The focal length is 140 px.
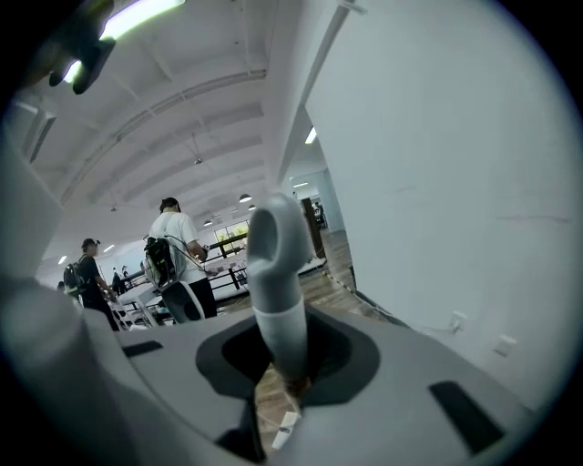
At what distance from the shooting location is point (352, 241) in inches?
48.77

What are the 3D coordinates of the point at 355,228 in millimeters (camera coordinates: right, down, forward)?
(546, -54, 1135)

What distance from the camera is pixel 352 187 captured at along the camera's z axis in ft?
3.32

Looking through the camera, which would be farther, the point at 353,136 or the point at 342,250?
the point at 342,250

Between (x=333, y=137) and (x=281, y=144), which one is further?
(x=281, y=144)

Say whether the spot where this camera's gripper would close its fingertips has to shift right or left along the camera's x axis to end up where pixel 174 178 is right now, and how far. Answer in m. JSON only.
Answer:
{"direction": "left", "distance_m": 3.954}

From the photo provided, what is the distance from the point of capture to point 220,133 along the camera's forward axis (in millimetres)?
2797

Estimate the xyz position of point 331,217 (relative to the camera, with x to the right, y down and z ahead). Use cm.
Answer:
(141.5, -63.7, 497.5)

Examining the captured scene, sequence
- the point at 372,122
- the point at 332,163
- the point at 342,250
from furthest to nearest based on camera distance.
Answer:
1. the point at 342,250
2. the point at 332,163
3. the point at 372,122

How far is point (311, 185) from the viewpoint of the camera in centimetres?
486.7

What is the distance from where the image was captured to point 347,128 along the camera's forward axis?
2.567ft

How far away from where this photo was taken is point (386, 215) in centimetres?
76.2

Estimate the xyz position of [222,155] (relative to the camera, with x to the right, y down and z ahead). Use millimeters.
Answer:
(-2252, -2567, 3762)

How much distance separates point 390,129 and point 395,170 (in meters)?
0.22

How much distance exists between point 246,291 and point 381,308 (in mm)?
2043

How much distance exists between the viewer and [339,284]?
1.75 m

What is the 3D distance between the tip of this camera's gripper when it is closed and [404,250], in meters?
0.89

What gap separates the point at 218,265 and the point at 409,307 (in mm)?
2043

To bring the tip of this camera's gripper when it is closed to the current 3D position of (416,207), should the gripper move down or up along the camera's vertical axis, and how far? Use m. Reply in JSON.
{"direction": "up", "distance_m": 0.193}

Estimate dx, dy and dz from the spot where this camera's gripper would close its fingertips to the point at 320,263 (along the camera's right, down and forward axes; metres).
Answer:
(0.506, 0.470, 2.361)

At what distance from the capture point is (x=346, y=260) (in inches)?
93.25

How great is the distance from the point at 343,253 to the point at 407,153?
96.94 inches

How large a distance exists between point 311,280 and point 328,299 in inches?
24.25

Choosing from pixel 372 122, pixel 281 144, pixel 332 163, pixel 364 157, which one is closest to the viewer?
pixel 372 122

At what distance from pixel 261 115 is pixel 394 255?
3670 millimetres

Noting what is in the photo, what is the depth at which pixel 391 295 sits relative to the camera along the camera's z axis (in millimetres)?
872
